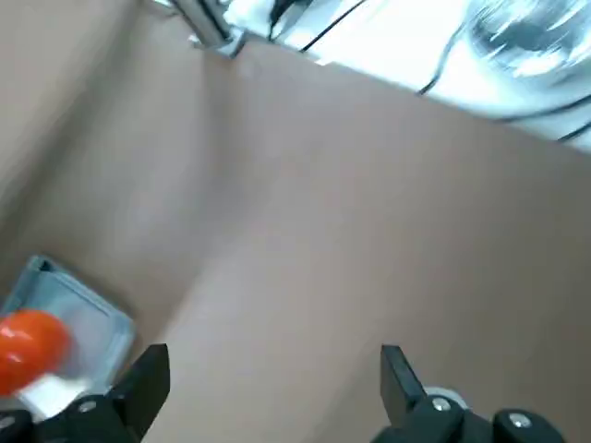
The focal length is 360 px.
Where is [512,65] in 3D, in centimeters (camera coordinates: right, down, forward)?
(23.0, -16.9, 37.9)

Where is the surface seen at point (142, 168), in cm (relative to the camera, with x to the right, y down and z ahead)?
(-21.2, -7.5, 49.0)

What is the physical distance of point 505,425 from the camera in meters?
0.091

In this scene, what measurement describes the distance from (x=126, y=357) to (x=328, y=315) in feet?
0.839

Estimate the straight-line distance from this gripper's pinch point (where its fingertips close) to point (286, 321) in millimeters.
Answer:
241

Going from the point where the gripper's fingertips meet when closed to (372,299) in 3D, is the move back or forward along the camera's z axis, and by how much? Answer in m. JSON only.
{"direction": "forward", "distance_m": 0.215}

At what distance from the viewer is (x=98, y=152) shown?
1.706 ft

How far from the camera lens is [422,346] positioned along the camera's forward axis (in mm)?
348

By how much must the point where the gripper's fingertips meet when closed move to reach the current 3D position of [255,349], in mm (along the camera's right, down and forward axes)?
(-37, 85, 239)

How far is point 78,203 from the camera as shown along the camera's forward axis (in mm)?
510

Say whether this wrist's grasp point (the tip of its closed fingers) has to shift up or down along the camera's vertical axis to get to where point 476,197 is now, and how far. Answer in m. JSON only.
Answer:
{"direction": "up", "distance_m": 0.081}

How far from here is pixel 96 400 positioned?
9.9 cm

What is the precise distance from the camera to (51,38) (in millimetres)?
603

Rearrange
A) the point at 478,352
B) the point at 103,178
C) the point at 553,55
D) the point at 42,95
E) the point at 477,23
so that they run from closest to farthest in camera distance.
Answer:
1. the point at 478,352
2. the point at 553,55
3. the point at 477,23
4. the point at 103,178
5. the point at 42,95

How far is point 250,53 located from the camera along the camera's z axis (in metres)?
0.480

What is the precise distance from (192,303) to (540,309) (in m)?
0.364

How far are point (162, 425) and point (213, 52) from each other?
48.3cm

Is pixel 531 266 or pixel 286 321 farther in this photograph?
pixel 286 321

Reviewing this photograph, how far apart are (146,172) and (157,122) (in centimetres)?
7.4

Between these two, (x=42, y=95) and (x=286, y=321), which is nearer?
(x=286, y=321)

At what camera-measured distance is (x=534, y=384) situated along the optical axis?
12.45 inches

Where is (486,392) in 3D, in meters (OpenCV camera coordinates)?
(0.174, 0.156, 0.325)

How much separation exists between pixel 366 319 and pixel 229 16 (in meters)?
0.447

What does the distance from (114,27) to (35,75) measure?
0.531ft

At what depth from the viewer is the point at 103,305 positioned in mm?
427

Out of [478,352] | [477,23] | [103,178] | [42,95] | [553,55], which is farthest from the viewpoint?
[42,95]

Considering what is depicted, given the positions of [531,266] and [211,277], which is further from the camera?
[211,277]
